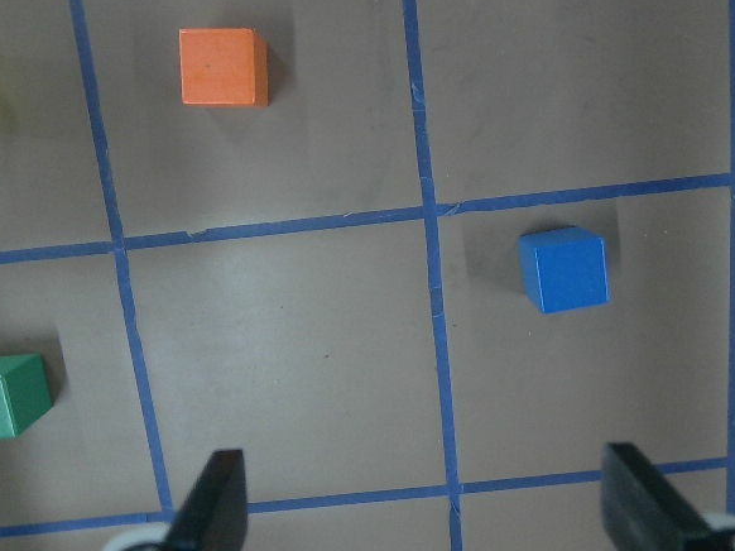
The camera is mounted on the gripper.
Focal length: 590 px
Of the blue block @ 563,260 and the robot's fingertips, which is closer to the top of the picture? The blue block @ 563,260
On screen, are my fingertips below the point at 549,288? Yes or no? Yes
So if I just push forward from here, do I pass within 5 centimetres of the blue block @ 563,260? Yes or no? No
